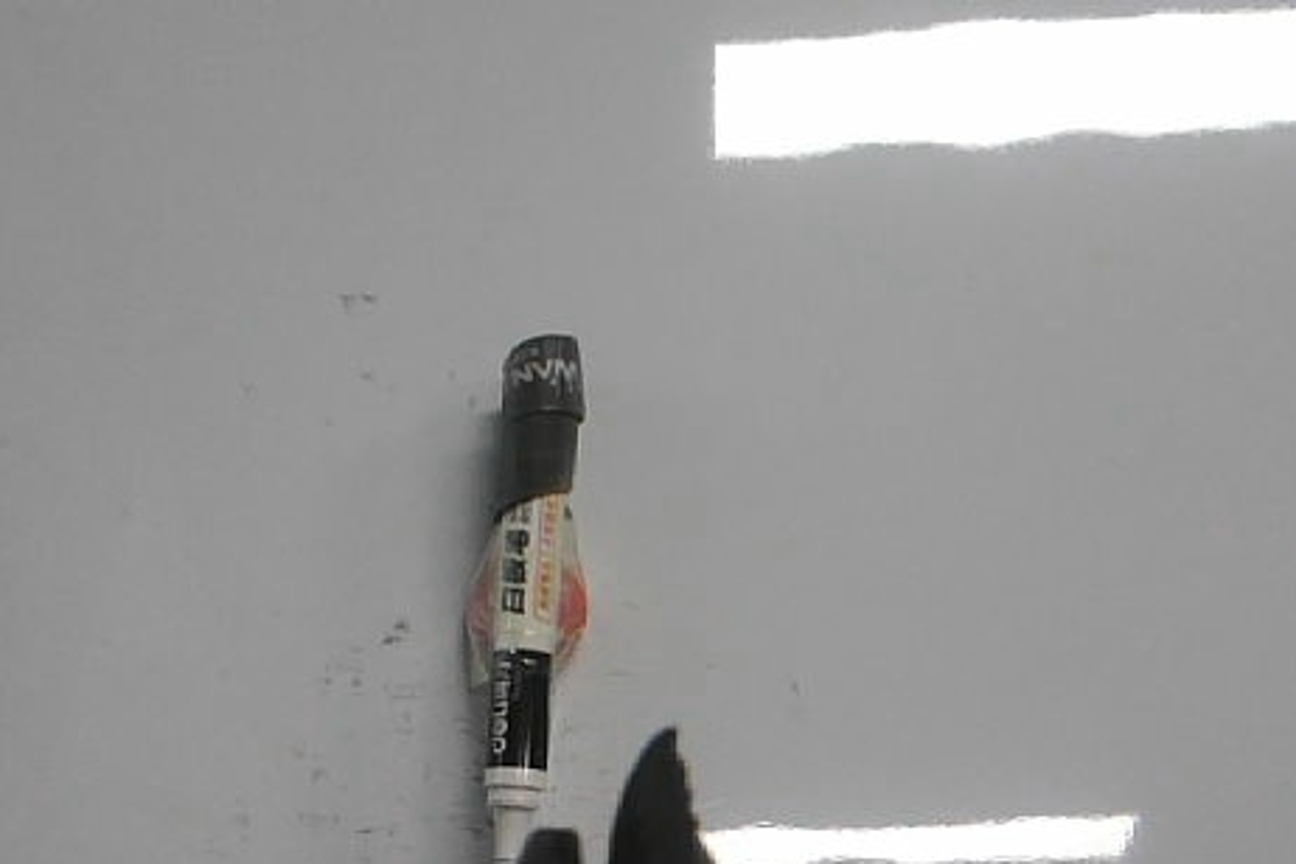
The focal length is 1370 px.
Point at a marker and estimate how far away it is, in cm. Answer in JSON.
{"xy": [534, 587], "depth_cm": 32.3}
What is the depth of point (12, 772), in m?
0.34
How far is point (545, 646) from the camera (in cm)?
32.1
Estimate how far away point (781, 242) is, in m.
0.37
